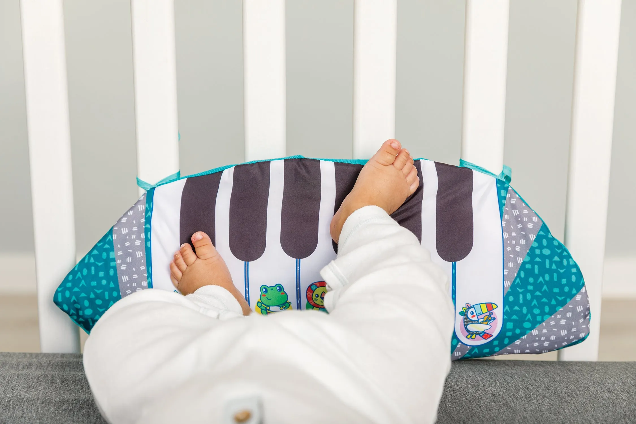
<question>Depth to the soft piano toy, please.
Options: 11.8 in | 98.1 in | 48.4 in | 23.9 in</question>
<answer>23.9 in</answer>
